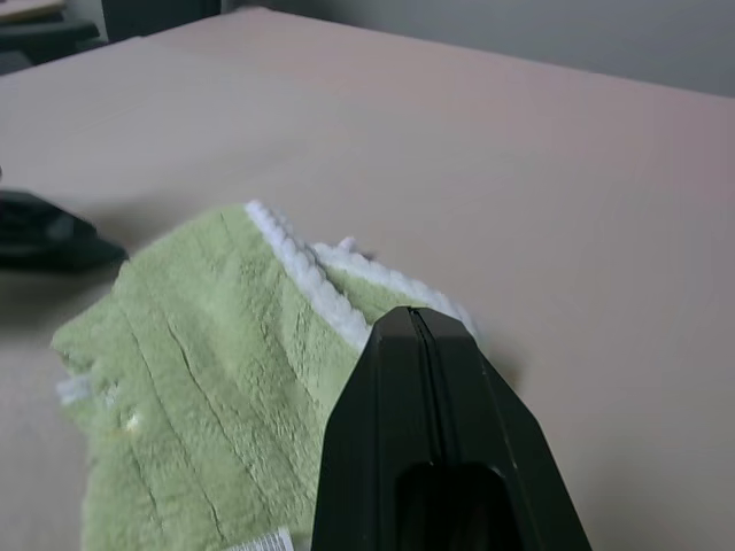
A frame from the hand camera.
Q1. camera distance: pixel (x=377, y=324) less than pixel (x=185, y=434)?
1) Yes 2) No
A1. 1

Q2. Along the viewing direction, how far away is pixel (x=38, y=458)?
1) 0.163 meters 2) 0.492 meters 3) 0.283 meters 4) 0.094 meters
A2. 1

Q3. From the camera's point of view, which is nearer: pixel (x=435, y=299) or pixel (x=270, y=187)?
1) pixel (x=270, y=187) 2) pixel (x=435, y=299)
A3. 2

